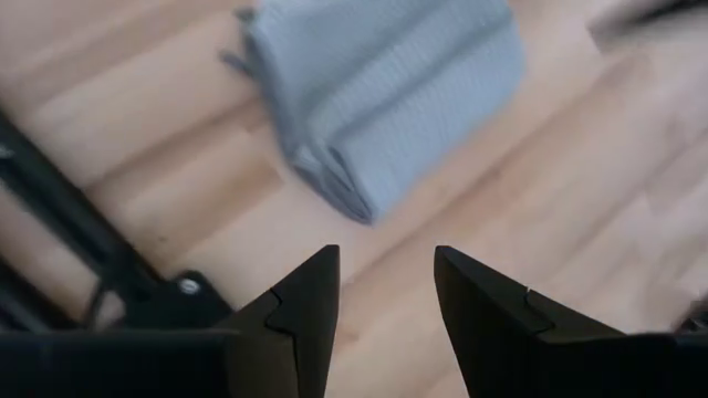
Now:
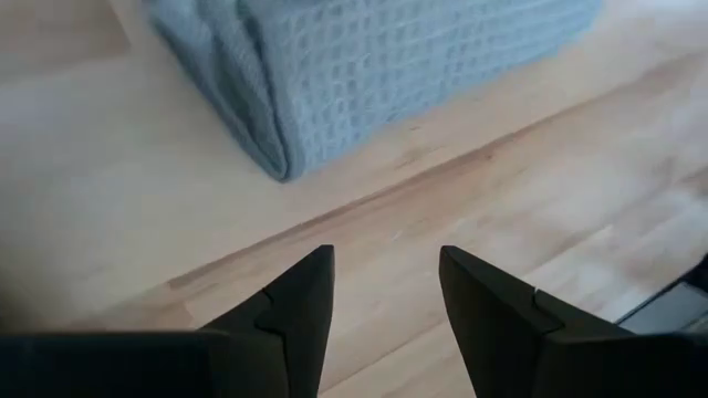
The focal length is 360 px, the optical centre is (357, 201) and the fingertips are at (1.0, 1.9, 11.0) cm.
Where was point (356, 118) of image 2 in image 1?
[398, 178]
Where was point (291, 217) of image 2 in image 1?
[379, 247]
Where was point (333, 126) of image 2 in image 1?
[387, 186]
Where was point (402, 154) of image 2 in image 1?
[436, 190]
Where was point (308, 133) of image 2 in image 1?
[374, 193]
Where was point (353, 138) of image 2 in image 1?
[401, 190]
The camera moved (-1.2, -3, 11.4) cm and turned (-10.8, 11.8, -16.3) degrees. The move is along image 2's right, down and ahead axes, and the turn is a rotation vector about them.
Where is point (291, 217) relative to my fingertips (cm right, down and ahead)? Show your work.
Match in image 1: (379, 247)
Lens distortion: small
Corrected for the turn = (379, 247) rotated by (10.8, -11.8, 16.3) degrees = (301, 173)
Parallax in y = 173 - 217 = -44 px
Pixels from centre = 173 - 201 = -28 px
Depth = (focal length × move down - pixels from centre × move ahead) / parallax = (360 × (-3) - (-28) × 11.4) / (-44) = (-1080 - (-319.2)) / (-44) = -760.8 / (-44) = 17.3 cm
Right of the camera = (x - centre x) × depth / focal length = (291 - 357) × 17.3 / 360 = -3.2 cm
Down from the camera = (y - centre y) × depth / focal length = (217 - 201) × 17.3 / 360 = 0.8 cm
From the fingertips = (right, down, depth) - fingertips = (-3.2, 0.8, 17.3) - (1.0, 1.9, 11.0) = (-4.2, -1.1, 6.3) cm
Between the fingers? no
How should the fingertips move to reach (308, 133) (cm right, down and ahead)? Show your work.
Match in image 1: (374, 193)
Lens distortion: small, but the parallax is too slight for a reliable depth
Depth by eye ≈ 13.5 cm
Right of the camera = (x - centre x) × depth / focal length = (308 - 357) × 13.5 / 360 = -1.8 cm
Down from the camera = (y - centre y) × depth / focal length = (133 - 201) × 13.5 / 360 = -2.5 cm
From the fingertips = (right, down, depth) - fingertips = (-1.8, -2.5, 13.5) - (1.0, 1.9, 11.0) = (-2.8, -4.4, 2.5) cm
Between the fingers? no
